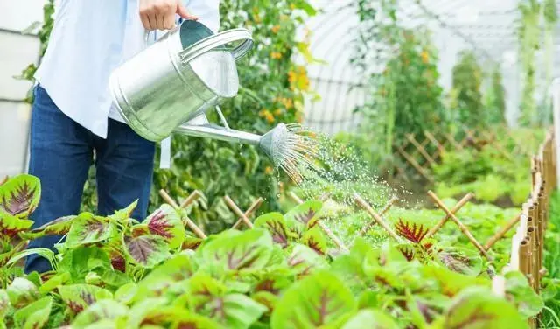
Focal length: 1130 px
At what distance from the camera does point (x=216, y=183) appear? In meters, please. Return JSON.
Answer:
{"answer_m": 4.73}
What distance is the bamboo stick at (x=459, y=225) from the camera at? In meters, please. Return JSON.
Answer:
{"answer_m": 3.50}
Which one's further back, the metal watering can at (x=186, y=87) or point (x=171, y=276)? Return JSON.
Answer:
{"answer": "metal watering can at (x=186, y=87)"}
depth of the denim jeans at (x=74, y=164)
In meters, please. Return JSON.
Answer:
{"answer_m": 3.13}
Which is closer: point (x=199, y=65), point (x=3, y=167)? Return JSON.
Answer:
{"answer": "point (x=199, y=65)"}
